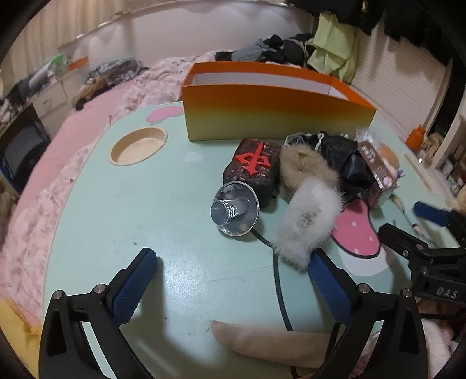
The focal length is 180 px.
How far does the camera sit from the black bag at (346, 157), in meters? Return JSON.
{"estimate_m": 0.119}
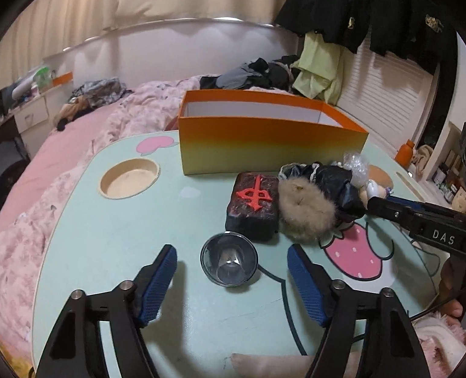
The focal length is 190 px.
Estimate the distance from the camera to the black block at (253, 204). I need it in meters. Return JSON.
{"estimate_m": 0.132}
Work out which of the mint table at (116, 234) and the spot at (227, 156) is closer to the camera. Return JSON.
{"estimate": "mint table at (116, 234)"}
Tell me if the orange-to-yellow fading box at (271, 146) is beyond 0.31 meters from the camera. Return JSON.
{"estimate": false}
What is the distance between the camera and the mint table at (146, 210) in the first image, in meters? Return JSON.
{"estimate_m": 0.136}
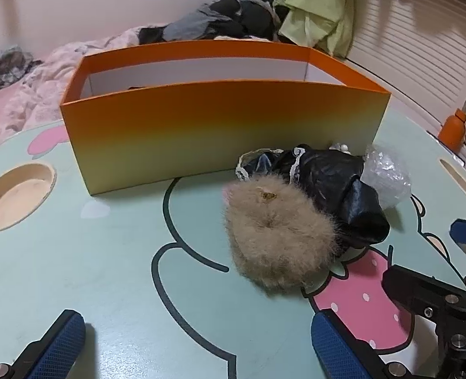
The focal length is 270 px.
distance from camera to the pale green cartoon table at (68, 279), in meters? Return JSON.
{"estimate_m": 0.112}
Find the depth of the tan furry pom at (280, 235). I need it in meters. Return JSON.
{"estimate_m": 0.112}
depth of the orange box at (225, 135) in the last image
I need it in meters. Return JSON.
{"estimate_m": 0.165}
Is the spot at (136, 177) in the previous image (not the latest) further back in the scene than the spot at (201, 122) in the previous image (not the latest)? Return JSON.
{"estimate": true}
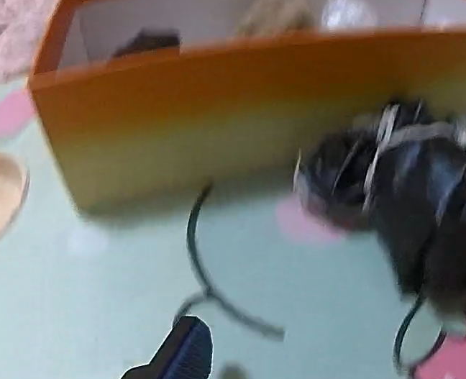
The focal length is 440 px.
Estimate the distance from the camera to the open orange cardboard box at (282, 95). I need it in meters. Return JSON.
{"estimate_m": 0.164}
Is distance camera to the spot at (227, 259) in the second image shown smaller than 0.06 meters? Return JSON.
{"estimate": false}
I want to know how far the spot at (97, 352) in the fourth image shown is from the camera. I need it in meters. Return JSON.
{"estimate_m": 0.143}
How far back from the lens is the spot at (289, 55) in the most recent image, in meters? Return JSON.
{"estimate_m": 0.152}
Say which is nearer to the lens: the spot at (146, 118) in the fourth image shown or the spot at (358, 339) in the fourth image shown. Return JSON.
{"estimate": "spot at (358, 339) in the fourth image shown"}
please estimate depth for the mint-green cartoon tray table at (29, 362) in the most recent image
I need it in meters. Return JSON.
{"estimate_m": 0.142}
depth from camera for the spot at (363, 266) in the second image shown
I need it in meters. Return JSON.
{"estimate_m": 0.123}
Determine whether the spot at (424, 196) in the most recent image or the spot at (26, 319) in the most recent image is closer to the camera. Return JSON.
{"estimate": "spot at (424, 196) in the most recent image"}
